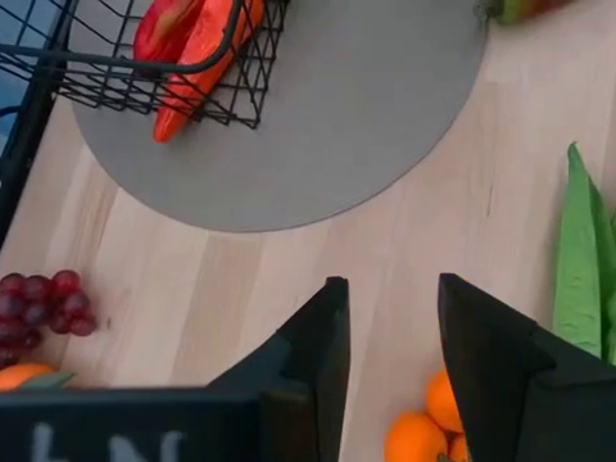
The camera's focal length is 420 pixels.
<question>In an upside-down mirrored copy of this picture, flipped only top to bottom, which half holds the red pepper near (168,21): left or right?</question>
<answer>Left</answer>
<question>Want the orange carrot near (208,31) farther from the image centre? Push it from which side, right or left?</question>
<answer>Right</answer>
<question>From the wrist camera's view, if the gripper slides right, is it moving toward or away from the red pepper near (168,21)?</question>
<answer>Away from</answer>
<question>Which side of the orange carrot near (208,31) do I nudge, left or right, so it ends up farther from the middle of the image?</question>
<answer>Right</answer>
